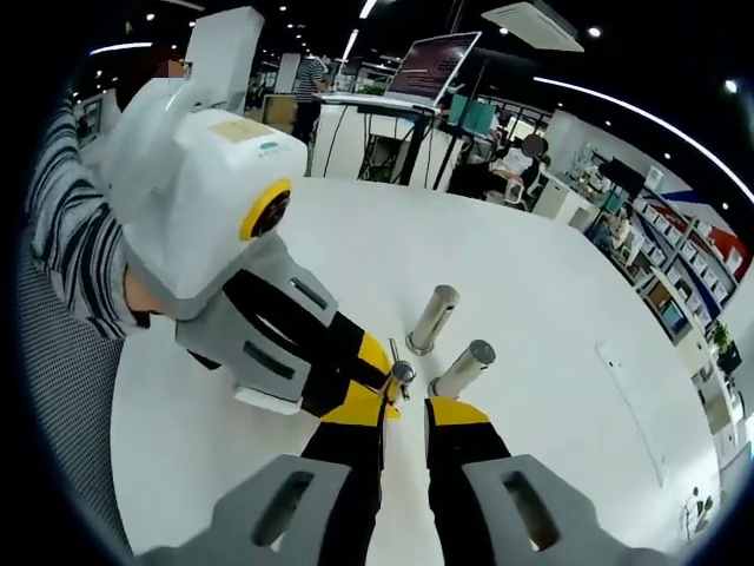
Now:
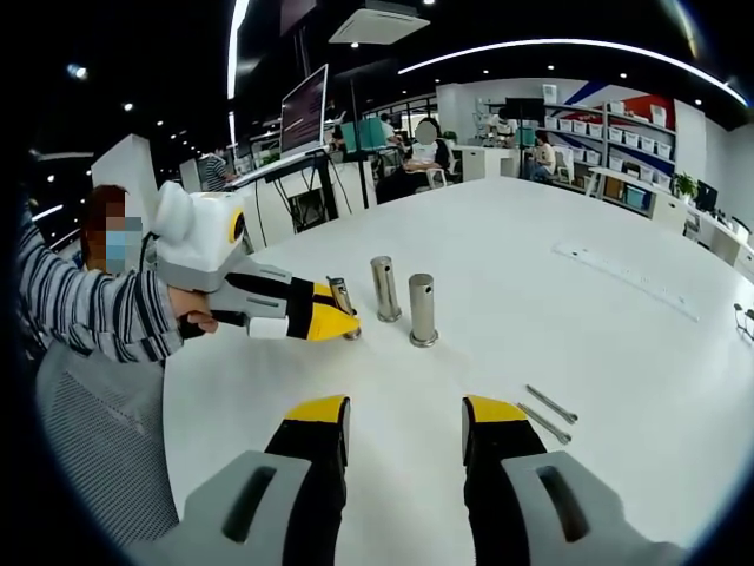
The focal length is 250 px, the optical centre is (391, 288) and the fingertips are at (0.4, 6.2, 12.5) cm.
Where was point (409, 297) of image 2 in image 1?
[460, 358]
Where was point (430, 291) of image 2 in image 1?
[484, 369]
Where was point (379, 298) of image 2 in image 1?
[421, 326]
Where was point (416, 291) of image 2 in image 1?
[472, 363]
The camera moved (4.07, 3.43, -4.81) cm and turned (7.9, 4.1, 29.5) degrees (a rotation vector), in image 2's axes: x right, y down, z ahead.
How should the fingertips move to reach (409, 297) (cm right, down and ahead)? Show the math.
Same point in image 1: (460, 358)
Lens distortion: small
Corrected for the turn = (460, 358) rotated by (-7.9, -4.1, -29.5) degrees = (479, 353)
Disparity in x = 479 - 409 = 70 px
Pixels from centre = 479 - 391 = 88 px
Depth = (focal length * move right - pixels from centre * move ahead) / disparity = (250 * 4.07 - 88 * (-4.81)) / 70 = (1017.5 - (-423.28)) / 70 = 1440.78 / 70 = 20.6 cm
Right of the camera = (x - centre x) * depth / focal length = (409 - 391) * 20.6 / 250 = 1.5 cm
Down from the camera = (y - centre y) * depth / focal length = (297 - 288) * 20.6 / 250 = 0.7 cm
From the fingertips = (right, down, depth) - fingertips = (1.5, 0.7, 20.6) - (0.4, 6.2, 12.5) = (1.1, -5.5, 8.1) cm
Between the fingers? no
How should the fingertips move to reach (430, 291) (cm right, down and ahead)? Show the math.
Same point in image 1: (484, 369)
Lens distortion: too large to triangulate
Estimated depth ~ 19.1 cm
Right of the camera = (x - centre x) * depth / focal length = (430 - 391) * 19.1 / 250 = 3.0 cm
Down from the camera = (y - centre y) * depth / focal length = (291 - 288) * 19.1 / 250 = 0.2 cm
From the fingertips = (right, down, depth) - fingertips = (3.0, 0.2, 19.1) - (0.4, 6.2, 12.5) = (2.6, -6.0, 6.6) cm
Between the fingers? no
